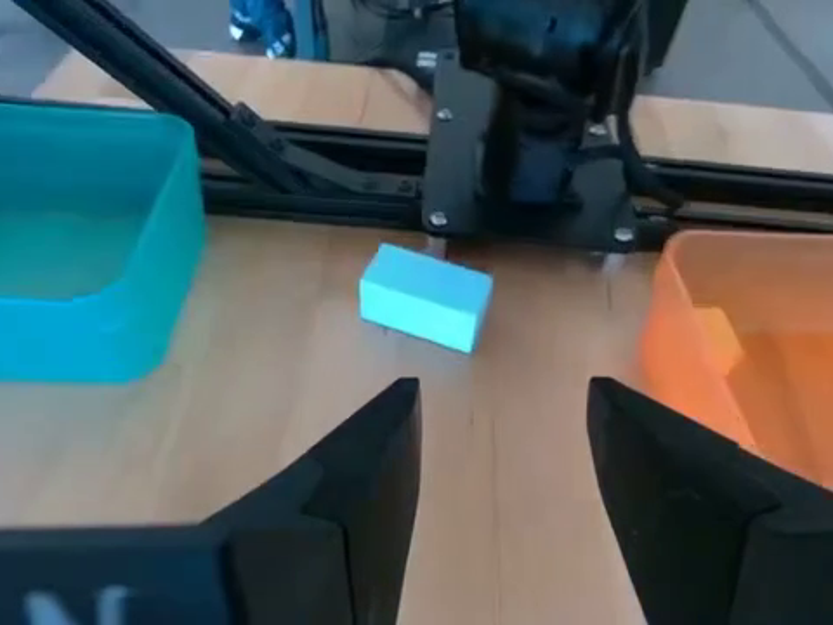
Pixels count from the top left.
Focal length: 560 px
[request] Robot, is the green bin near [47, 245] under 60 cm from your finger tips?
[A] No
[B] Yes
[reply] [B] Yes
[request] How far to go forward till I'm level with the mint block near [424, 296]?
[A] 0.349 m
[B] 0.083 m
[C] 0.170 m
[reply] [C] 0.170 m
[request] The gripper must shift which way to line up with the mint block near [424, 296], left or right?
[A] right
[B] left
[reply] [B] left
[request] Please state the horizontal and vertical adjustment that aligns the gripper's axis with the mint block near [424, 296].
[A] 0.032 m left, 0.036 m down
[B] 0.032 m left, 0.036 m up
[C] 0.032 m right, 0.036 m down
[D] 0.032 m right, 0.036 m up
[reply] [A] 0.032 m left, 0.036 m down
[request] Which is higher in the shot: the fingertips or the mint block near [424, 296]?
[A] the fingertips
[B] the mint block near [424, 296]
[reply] [B] the mint block near [424, 296]
